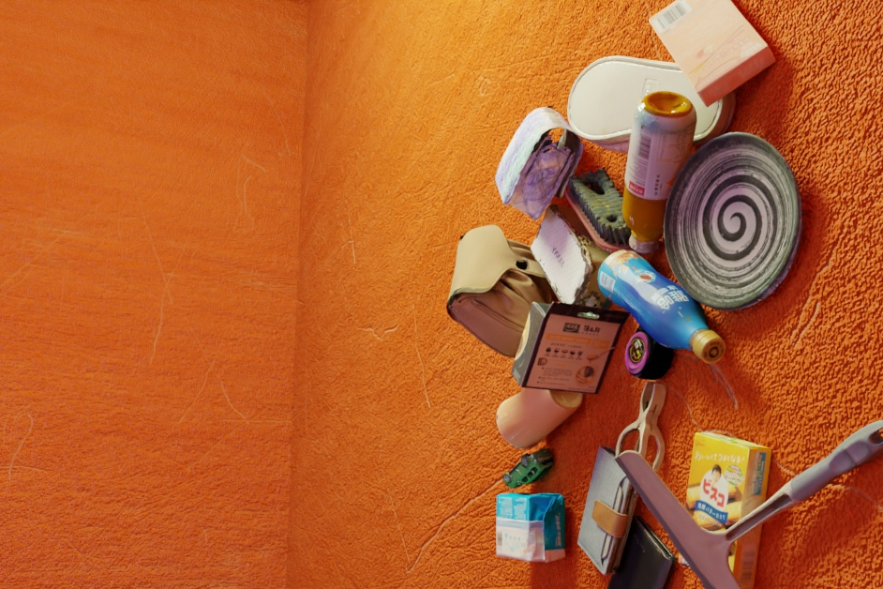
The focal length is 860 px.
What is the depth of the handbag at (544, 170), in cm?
120.6
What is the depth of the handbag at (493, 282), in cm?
121.0
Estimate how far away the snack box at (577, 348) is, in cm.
108.4
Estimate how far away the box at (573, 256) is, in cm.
116.0
